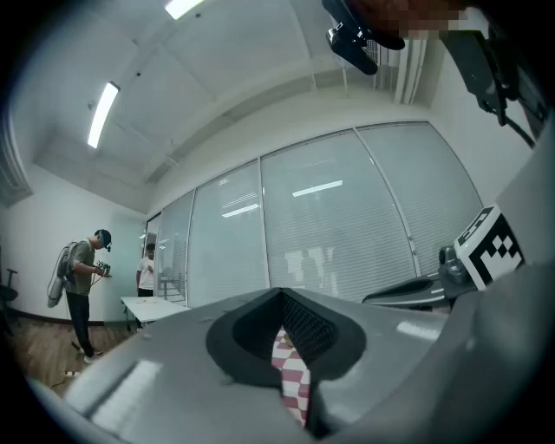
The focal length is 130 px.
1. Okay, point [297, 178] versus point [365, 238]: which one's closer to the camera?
Point [365, 238] is nearer the lens.
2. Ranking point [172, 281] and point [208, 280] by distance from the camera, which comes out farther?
Point [172, 281], it's more distant.
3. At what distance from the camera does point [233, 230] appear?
About 122.2 centimetres.
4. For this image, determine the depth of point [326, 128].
Looks like 116.1 centimetres.
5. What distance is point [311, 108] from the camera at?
132.2 centimetres or so.
